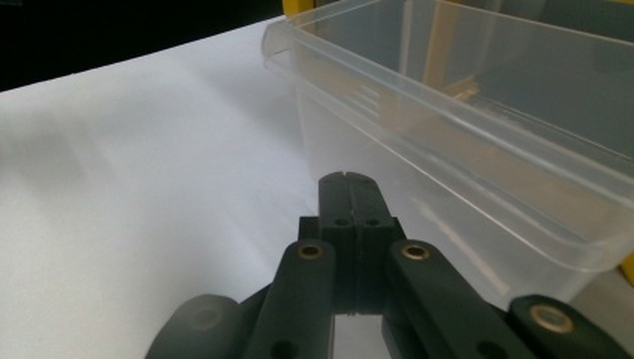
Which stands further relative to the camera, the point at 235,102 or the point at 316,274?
the point at 235,102

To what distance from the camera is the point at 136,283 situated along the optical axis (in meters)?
0.159

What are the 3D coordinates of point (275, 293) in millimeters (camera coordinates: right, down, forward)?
(-7, 20, 58)

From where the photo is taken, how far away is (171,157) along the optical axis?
233mm

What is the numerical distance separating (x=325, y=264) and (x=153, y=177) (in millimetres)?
189

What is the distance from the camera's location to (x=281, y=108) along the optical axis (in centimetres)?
27.4

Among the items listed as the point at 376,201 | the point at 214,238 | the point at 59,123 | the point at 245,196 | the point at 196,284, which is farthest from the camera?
the point at 59,123

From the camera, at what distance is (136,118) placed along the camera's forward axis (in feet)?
0.905

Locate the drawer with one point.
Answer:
(465,126)

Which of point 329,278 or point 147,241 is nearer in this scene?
point 329,278

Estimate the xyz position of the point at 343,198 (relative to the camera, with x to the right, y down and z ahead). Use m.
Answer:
(0.007, 0.005, 0.092)

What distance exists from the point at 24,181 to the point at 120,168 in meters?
0.063

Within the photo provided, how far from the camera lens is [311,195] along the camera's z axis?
0.197 meters

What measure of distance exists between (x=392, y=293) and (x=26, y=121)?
34.8 centimetres

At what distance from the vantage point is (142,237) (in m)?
0.181

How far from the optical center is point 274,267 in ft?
0.532

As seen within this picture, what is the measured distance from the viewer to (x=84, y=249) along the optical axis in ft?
0.579

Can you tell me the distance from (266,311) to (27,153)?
11.35 inches
